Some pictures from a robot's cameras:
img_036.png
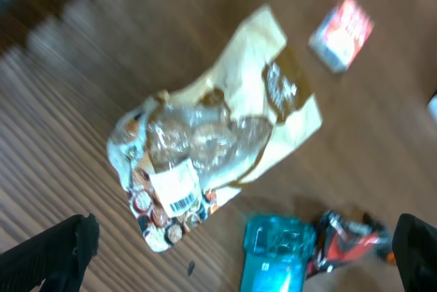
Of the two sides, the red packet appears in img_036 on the right.
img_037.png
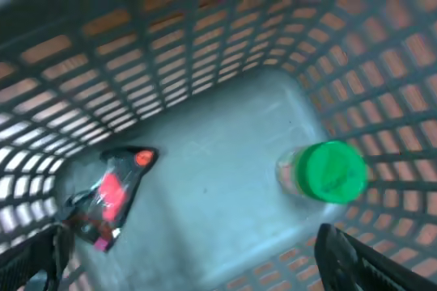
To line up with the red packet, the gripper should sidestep left.
